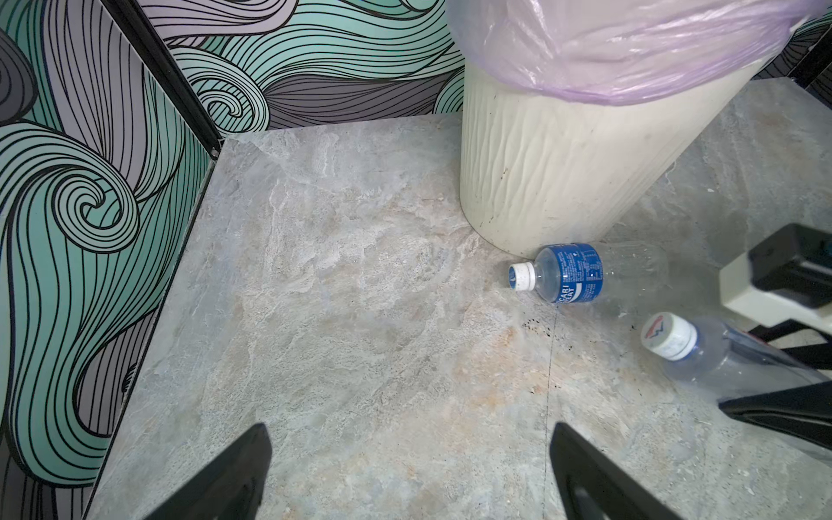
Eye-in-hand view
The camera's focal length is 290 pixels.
Which would turn out longer in real life, the white cap at pixel (668, 333) or the bottle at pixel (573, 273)? the bottle
In camera-relative terms, what left/right, up/down and forward/back movement carries the white cap at pixel (668, 333) to the position of the bottle at pixel (573, 273)? 0.021 m left / 0.040 m up / 0.092 m forward
